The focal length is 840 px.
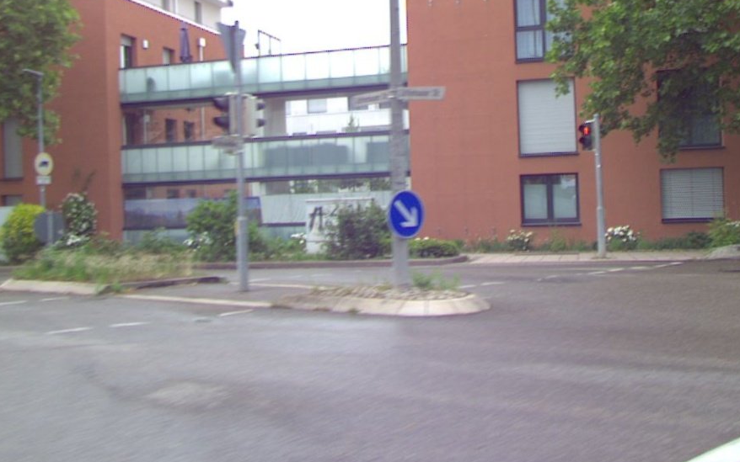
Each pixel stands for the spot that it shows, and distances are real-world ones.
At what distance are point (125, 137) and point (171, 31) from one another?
19.4 feet

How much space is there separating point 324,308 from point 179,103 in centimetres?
2259

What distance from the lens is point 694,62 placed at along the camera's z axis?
2022 centimetres

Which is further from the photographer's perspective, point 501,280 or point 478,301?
point 501,280

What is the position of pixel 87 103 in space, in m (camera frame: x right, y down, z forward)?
(-10.27, -4.46, 29.86)

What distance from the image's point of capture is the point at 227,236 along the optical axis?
20.9 m

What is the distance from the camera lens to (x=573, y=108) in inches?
1014

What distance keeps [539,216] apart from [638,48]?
691 cm

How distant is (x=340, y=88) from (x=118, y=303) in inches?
677

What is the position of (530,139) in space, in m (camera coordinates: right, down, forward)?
(5.01, -2.76, 26.15)

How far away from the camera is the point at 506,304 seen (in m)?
10.4

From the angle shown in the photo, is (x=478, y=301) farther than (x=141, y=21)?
No

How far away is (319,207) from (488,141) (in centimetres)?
583

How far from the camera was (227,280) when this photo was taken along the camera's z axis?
14916mm

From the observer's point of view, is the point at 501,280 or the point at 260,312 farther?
the point at 501,280

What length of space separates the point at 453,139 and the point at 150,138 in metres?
12.8

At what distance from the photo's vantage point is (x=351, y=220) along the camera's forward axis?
776 inches

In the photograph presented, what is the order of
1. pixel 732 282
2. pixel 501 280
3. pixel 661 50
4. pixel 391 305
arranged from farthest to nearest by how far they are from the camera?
pixel 661 50
pixel 501 280
pixel 732 282
pixel 391 305

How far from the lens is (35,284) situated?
15.0 metres

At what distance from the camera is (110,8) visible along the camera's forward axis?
29.9m

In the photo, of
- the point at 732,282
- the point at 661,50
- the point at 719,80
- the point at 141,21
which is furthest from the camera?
the point at 141,21

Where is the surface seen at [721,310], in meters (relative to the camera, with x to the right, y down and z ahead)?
(4.08, 0.87, 9.92)

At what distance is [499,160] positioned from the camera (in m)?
26.2
